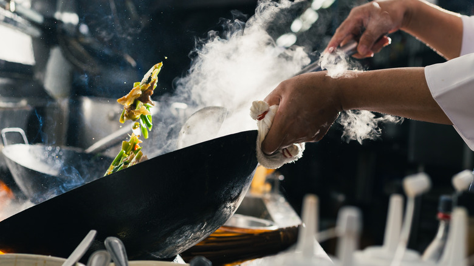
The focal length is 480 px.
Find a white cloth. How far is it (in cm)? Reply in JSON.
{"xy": [263, 129], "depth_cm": 65.4}
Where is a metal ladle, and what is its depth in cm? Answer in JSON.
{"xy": [217, 114], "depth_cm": 80.0}
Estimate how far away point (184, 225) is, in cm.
60.2
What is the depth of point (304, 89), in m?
0.67
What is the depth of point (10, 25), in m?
1.03
